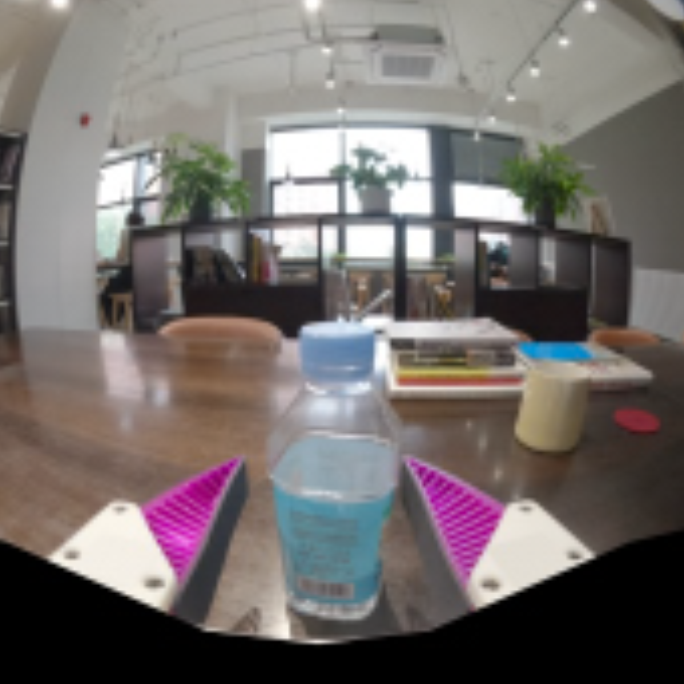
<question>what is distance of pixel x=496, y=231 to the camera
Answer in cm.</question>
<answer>about 171 cm</answer>
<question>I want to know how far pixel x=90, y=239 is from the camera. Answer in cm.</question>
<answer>about 235 cm</answer>
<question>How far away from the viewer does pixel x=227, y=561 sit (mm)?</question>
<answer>about 205 mm</answer>
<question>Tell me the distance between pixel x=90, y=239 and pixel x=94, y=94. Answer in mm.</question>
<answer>about 1426 mm</answer>
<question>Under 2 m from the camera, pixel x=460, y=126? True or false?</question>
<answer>false</answer>
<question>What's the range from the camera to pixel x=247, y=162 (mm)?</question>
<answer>about 5576 mm</answer>
